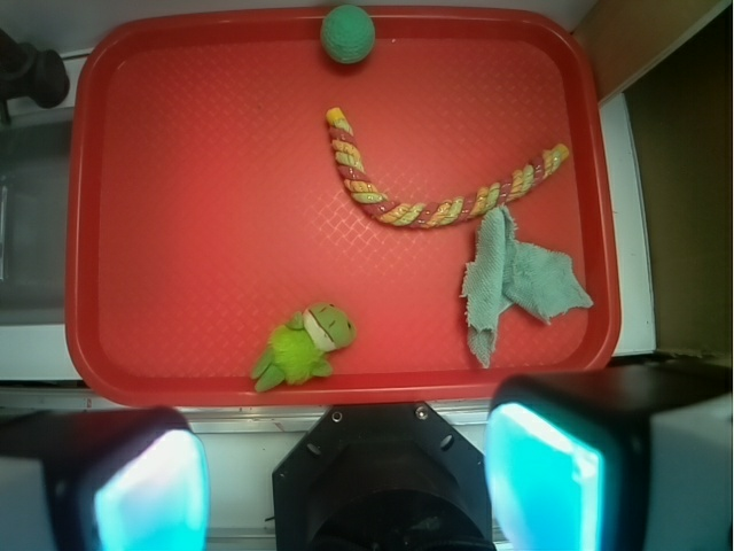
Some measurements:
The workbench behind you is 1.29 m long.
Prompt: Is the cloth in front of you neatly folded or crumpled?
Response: The cloth is crumpled, lying loosely on the tray.

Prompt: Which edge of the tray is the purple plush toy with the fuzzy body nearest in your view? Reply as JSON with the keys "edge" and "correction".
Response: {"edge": "bottom", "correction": "The plush toy is green, not purple."}

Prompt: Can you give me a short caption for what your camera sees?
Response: A red tray holding a textured ball, a twisted rope-like toy, a cloth and a small plush toy.

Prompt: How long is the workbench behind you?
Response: 1.29 m long

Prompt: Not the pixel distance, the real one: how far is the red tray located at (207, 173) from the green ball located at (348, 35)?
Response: 6.3 inches.

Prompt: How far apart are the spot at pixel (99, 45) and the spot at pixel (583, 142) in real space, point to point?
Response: 16.8 inches.

